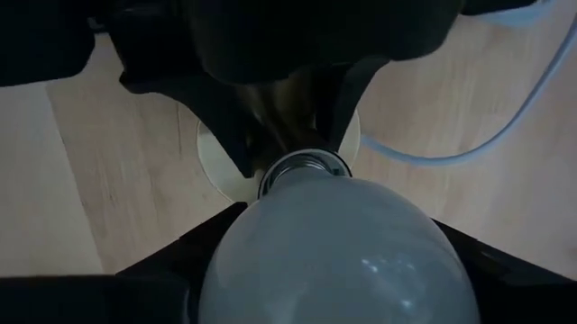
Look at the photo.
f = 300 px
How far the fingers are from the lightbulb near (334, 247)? My estimate: 52 millimeters.
